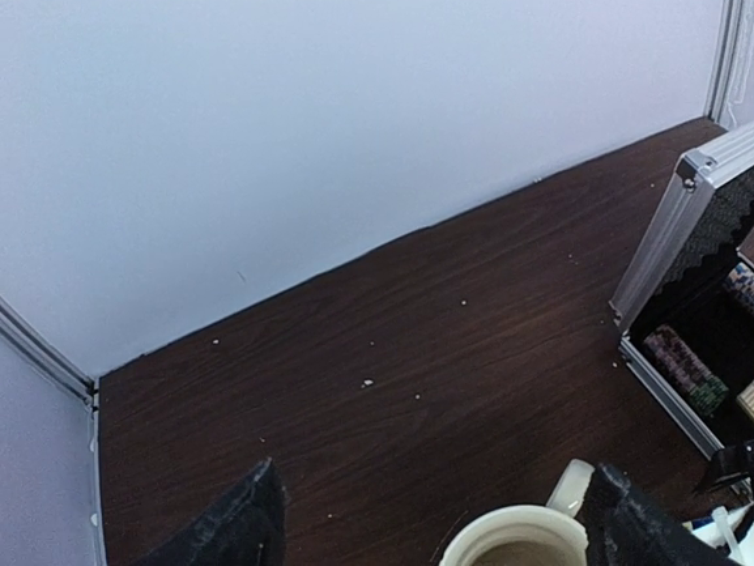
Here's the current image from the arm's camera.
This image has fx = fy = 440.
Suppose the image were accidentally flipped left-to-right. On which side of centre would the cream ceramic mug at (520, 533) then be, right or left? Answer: left
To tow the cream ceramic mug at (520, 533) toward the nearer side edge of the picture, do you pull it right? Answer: yes
